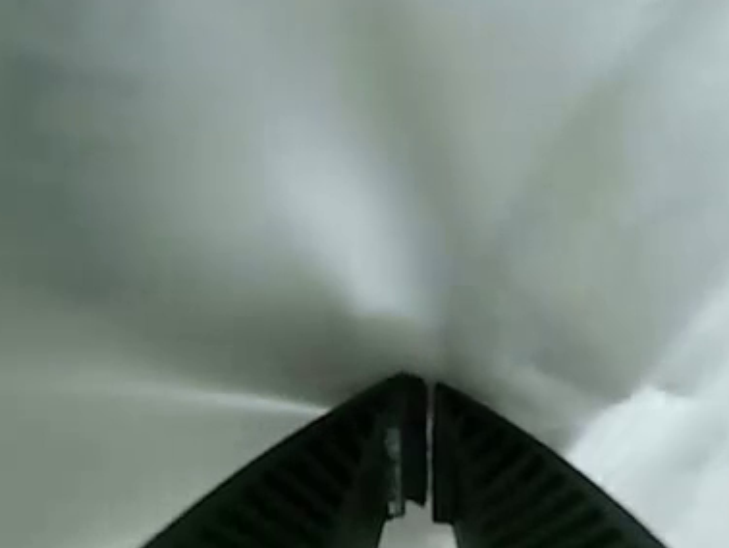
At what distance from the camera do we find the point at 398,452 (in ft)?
0.410

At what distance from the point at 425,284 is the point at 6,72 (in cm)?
6.5

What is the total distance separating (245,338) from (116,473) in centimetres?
4.8

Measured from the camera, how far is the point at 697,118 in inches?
4.23

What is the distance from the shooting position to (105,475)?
175mm

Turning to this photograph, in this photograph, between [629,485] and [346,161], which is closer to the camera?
[346,161]

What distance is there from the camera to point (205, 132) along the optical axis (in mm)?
126

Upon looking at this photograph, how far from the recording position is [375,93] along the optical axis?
0.116 meters

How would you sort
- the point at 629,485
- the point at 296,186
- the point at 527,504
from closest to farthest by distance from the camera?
the point at 527,504 < the point at 296,186 < the point at 629,485

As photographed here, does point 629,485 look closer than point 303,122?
No

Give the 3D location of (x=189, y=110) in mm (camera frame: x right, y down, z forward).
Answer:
(-24, -22, 124)

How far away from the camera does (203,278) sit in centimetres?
14.1

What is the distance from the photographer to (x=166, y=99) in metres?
0.124

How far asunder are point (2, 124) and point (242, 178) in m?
0.035

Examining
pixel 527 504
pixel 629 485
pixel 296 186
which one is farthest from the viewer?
pixel 629 485

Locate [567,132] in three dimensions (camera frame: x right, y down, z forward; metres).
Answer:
(0.027, -0.019, 0.113)

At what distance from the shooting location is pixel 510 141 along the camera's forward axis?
0.115 meters

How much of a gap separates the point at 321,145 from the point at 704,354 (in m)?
0.065

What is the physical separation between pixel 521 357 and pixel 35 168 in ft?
0.258

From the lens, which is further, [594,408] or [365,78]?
[594,408]

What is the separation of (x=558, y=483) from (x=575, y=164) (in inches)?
1.66

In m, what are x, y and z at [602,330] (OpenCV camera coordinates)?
(0.036, 0.009, 0.130)

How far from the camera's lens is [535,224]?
122 mm
